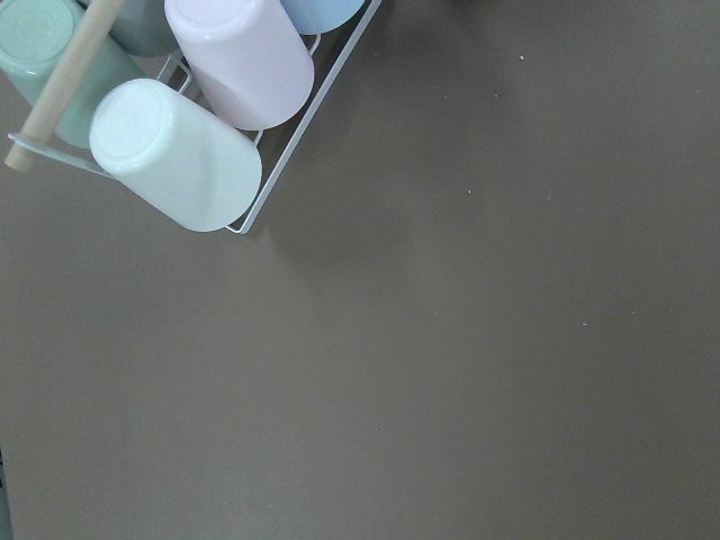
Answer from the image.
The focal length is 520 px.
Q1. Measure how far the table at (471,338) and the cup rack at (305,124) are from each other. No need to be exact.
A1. 22 cm

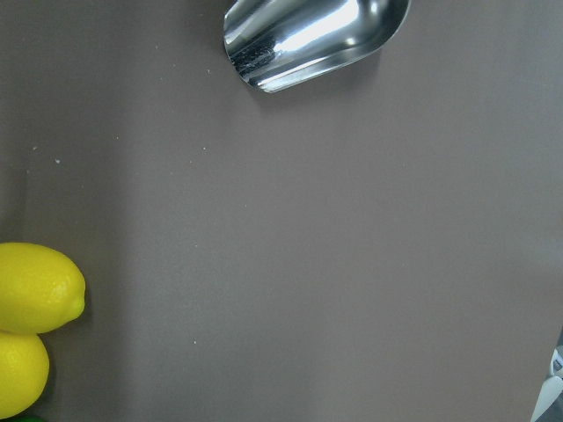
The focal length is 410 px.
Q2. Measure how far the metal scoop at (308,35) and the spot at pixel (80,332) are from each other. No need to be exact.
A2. 32 cm

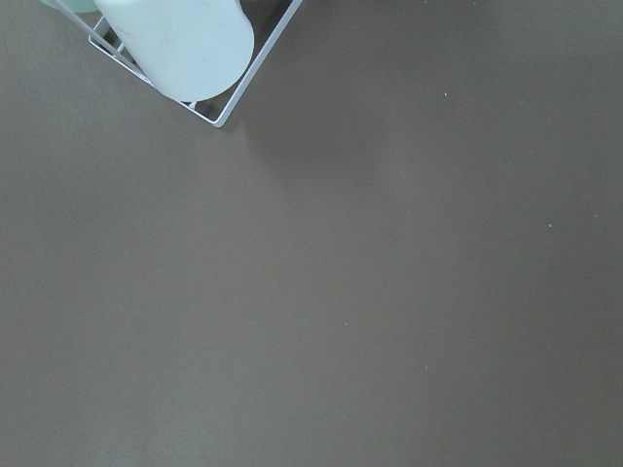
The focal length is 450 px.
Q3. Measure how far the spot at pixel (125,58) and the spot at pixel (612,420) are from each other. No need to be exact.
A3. 49 cm

